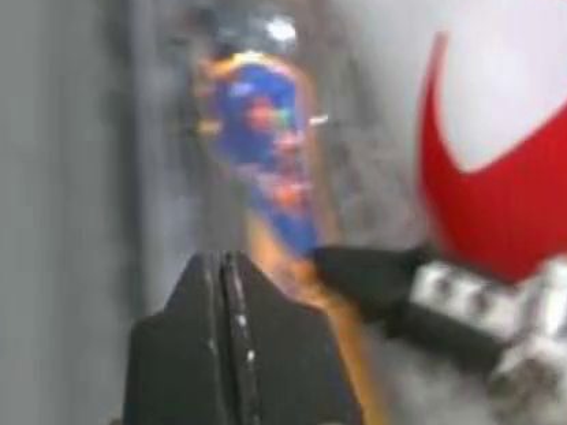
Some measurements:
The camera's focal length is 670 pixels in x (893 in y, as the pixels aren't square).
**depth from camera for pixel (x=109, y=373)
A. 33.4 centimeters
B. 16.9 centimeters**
B

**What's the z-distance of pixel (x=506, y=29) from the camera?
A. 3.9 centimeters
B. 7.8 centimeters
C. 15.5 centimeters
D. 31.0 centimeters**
D

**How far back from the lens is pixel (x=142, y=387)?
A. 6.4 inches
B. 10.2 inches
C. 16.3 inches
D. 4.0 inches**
D

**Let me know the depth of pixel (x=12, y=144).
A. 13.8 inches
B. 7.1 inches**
B

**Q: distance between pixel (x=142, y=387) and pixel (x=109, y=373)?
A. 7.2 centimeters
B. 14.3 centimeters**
A

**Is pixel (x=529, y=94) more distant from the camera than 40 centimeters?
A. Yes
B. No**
B

